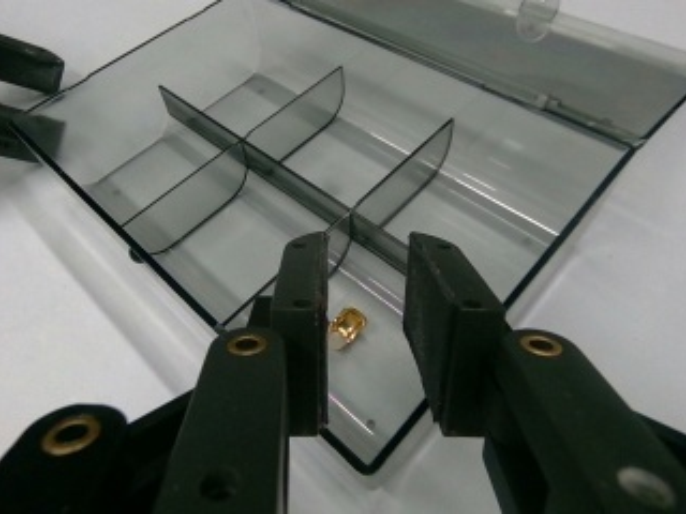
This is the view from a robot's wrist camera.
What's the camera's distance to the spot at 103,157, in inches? Approximately 8.2 in.
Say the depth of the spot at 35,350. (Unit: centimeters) Approximately 16.7 cm.
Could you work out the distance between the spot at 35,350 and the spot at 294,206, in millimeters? Approximately 111 mm.
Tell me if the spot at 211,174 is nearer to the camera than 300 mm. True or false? True.
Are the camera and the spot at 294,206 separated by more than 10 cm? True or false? True.
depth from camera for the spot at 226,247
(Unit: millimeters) Approximately 184 mm.
